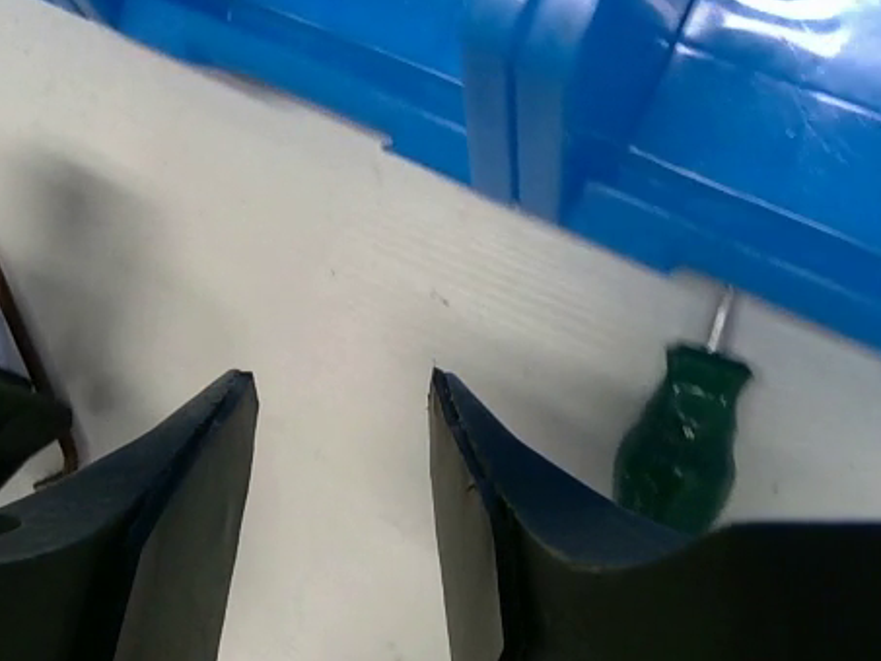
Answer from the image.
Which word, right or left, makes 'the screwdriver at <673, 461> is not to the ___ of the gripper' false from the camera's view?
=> right
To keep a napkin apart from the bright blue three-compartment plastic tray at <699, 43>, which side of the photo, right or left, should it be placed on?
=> left
